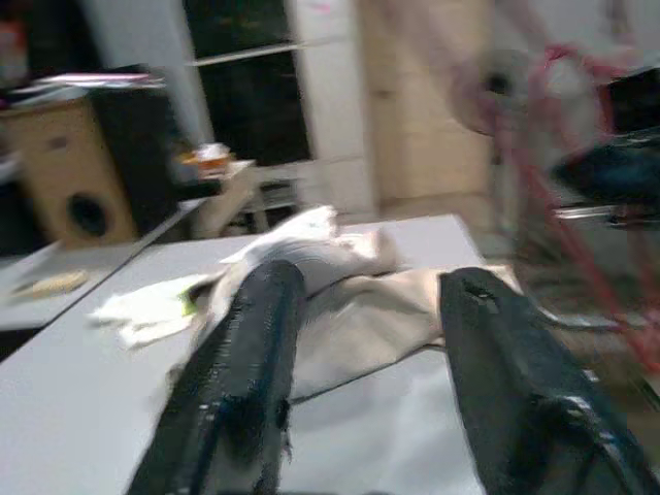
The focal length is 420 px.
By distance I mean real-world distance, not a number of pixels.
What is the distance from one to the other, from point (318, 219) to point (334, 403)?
20.10 inches

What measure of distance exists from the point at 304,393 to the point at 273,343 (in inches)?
15.85

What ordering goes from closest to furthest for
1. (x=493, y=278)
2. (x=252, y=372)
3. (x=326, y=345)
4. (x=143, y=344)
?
(x=252, y=372)
(x=493, y=278)
(x=326, y=345)
(x=143, y=344)

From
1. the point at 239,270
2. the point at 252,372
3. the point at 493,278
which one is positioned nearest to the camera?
the point at 252,372

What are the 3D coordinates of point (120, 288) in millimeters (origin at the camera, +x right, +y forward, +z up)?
(-404, 802, -77)

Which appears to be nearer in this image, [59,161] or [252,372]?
[252,372]

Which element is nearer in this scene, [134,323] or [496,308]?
[496,308]

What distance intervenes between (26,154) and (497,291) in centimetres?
114.7

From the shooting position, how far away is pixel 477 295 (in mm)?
81

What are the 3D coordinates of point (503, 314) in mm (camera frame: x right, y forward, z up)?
(31, 73, -12)

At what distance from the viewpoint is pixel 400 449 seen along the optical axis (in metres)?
0.375

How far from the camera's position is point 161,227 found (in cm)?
111.0

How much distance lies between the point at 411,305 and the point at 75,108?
83.1 cm

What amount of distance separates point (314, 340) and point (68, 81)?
33.98 inches

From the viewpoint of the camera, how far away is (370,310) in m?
0.496

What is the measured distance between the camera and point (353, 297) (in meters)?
0.502

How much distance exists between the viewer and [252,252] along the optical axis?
1.289ft

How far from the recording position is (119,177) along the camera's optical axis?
95.8 cm

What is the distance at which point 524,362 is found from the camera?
6.2 centimetres

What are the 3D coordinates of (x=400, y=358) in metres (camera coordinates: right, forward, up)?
(0.083, 0.485, -0.128)

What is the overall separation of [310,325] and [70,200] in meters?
0.788

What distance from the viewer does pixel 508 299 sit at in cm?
7.7

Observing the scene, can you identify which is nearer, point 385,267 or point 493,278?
point 493,278
